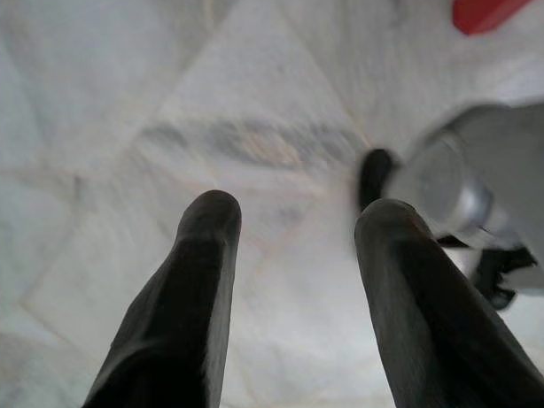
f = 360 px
- What is the distance between the camera and point (373, 401)? No need to be exact. Spell it out.
- sixty-five centimetres
- Is it the case that point (83, 256) lies farther from the camera than point (446, 219)? Answer yes or no.
- yes
- Say the depth of point (393, 116). No need to be exact. Spell it out.
- fifty-nine centimetres
- Checking: how far is point (251, 335) from my camera right now? No need to be exact. Spell it out.
- sixty-five centimetres
- Tell me how far it is between point (83, 256) and point (198, 175). No need to be exact. Spell it out.
- twenty-eight centimetres
